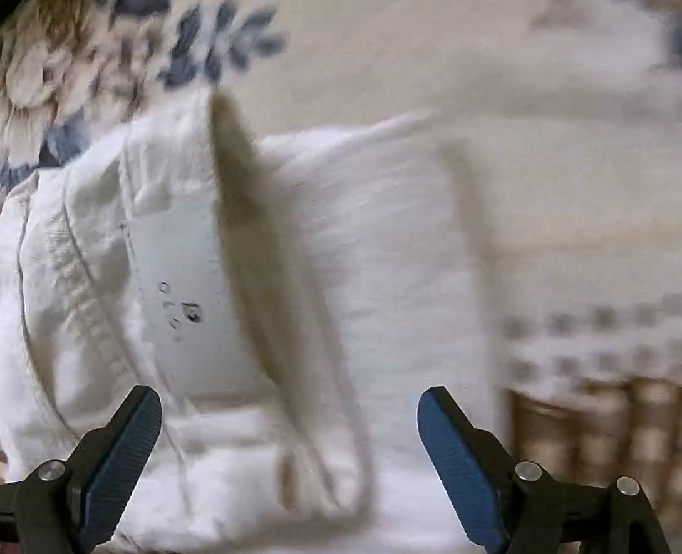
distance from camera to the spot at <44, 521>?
About 4.3 cm.
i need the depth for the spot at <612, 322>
11.7 cm.
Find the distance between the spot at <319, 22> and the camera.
12.8 cm or so.
